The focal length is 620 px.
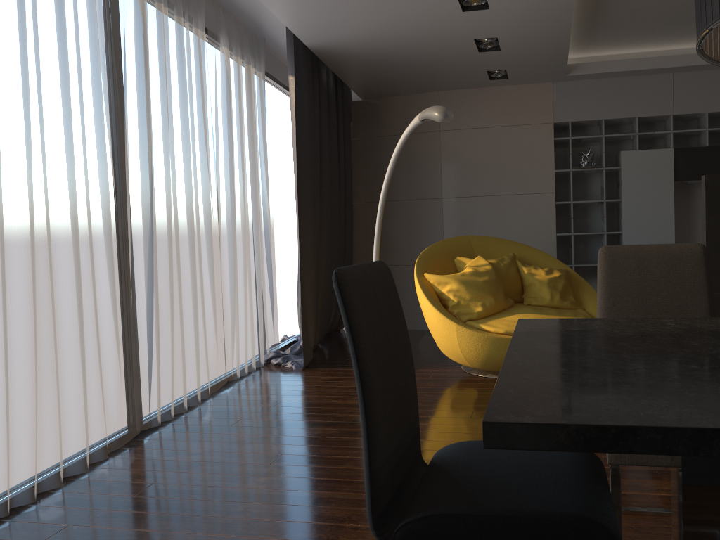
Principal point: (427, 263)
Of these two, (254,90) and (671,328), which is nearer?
(671,328)

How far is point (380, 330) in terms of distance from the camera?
136cm

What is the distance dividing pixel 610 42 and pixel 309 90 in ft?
8.92

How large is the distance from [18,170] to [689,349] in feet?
8.24

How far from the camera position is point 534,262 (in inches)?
203

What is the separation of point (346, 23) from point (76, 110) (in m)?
2.04

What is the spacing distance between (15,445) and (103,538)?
61cm

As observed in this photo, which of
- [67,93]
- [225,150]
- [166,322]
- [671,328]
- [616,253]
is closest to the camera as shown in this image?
[671,328]

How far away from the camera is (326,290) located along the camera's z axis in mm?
5758

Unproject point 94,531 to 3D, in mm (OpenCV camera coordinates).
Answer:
(-1198, 962, 2219)

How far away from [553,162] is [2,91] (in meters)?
4.81

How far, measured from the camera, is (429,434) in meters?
3.17

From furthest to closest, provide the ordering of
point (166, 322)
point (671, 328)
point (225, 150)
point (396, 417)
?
point (225, 150) > point (166, 322) > point (671, 328) > point (396, 417)

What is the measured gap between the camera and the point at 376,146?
6686 mm

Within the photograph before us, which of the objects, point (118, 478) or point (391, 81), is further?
point (391, 81)

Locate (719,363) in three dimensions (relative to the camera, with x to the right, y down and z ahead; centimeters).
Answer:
(56, 19, 120)

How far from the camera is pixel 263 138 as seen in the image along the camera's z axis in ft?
16.7

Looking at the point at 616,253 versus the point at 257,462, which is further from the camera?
the point at 257,462

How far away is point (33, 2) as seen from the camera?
2.56 meters

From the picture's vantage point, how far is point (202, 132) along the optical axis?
4.01m

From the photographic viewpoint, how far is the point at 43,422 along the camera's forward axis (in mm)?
2573

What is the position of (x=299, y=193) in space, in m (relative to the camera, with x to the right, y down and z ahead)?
(-1.04, -0.57, 5.02)

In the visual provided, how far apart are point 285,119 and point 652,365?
17.6ft
